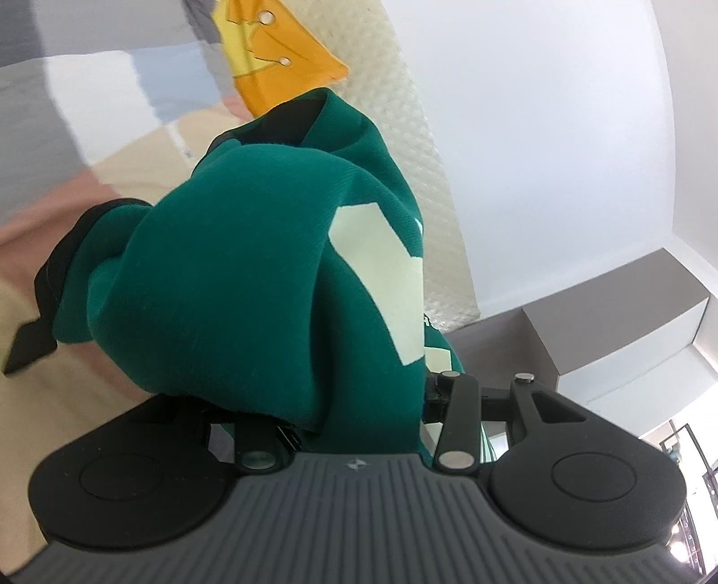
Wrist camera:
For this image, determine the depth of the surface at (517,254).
Roughly 139.8cm.

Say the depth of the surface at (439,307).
Roughly 140.6cm.

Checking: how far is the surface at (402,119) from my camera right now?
It's about 101.8cm away.

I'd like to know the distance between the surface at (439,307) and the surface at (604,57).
137.2cm

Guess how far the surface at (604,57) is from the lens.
Maybe 88.4cm.

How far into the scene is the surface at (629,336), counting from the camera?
Looks like 111.2cm.

